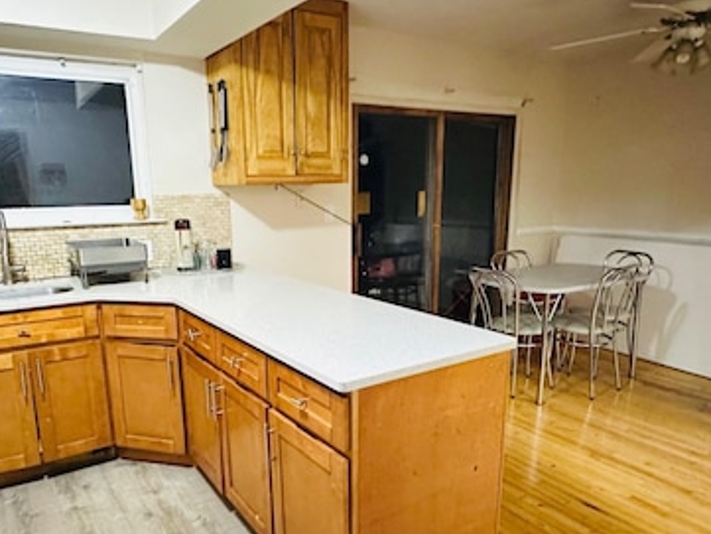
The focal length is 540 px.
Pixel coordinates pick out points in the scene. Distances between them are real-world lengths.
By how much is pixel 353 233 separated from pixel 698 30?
7.46ft

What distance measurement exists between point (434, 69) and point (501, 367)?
3.20m

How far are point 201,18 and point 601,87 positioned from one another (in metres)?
3.85

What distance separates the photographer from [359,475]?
1442 mm

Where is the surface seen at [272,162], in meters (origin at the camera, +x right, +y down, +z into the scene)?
(-0.48, -0.58, 3.10)

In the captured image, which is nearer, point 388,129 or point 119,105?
point 119,105

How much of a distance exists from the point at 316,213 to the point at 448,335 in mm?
2231

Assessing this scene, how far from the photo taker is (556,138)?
5.36 meters

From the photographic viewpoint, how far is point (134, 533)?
2.11 meters

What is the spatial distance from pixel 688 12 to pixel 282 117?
2.15m

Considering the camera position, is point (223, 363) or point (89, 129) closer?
point (223, 363)

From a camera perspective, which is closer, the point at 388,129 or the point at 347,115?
the point at 347,115

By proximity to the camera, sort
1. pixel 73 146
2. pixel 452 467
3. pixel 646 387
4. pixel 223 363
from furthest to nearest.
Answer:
pixel 646 387 → pixel 73 146 → pixel 223 363 → pixel 452 467

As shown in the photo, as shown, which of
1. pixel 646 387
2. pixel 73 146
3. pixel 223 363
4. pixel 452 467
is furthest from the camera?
pixel 646 387

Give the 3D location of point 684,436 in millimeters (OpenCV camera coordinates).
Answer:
(1865, 983, 3139)

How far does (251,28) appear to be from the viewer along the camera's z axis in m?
2.72

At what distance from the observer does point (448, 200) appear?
4.66 meters

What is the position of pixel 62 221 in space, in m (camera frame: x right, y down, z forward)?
(-1.68, -0.25, 3.00)

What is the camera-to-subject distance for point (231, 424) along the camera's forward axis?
2.09 meters

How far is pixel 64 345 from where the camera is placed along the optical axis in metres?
2.49

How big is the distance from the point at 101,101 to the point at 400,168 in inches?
87.4

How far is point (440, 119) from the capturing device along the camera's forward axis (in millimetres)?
4488

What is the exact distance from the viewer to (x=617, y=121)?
5.01 metres
